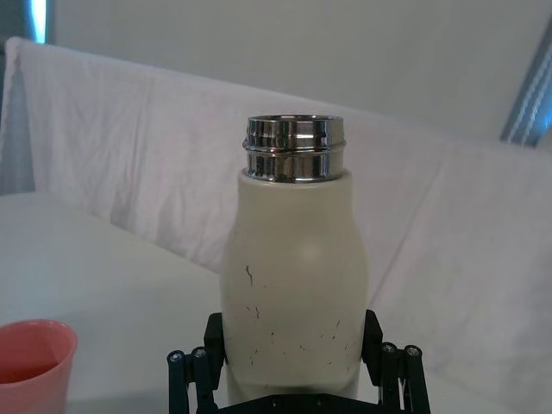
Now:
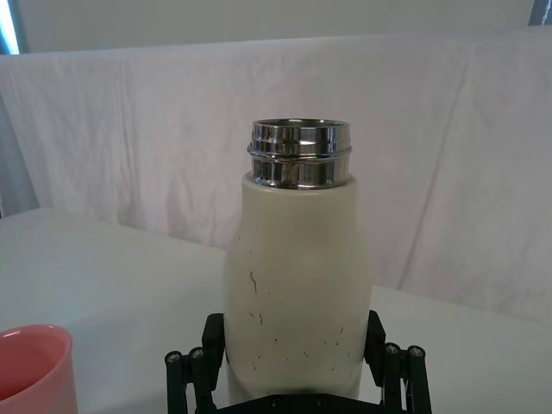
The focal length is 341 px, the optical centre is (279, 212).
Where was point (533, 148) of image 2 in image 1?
[484, 240]
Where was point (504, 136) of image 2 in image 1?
[463, 225]
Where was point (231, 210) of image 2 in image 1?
[219, 232]
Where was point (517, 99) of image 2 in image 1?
[477, 197]
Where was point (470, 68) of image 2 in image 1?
[445, 163]
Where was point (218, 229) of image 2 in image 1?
[203, 247]
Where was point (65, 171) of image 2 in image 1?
[69, 161]
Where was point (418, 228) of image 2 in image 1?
[380, 286]
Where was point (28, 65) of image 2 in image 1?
[58, 59]
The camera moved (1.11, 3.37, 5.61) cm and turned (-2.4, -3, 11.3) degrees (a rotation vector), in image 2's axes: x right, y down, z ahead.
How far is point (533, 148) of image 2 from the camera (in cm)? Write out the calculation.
Match in image 1: (484, 240)
Lens distortion: small
With the camera's turn undone = (484, 240) rotated by (2.4, 3, -11.3) degrees = (509, 183)
Shift in y = 183 − 148 = 35 px
Pixels from centre = 183 − 212 = -29 px
Depth = (focal length × move down − pixels from centre × move ahead) / shift = (341 × 3.37 − (-29) × 5.61) / 35 = (1149.17 − (-162.69)) / 35 = 1311.86 / 35 = 37.5 cm
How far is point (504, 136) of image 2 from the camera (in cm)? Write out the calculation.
Match in image 1: (463, 225)
Lens distortion: small
With the camera's turn undone = (463, 225) rotated by (2.4, 3, -11.3) degrees = (484, 172)
Shift in y = 172 − 136 = 36 px
Pixels from centre = 172 − 212 = -40 px
Depth = (focal length × move down − pixels from centre × move ahead) / shift = (341 × 3.37 − (-40) × 5.61) / 36 = (1149.17 − (-224.4)) / 36 = 1373.57 / 36 = 38.2 cm
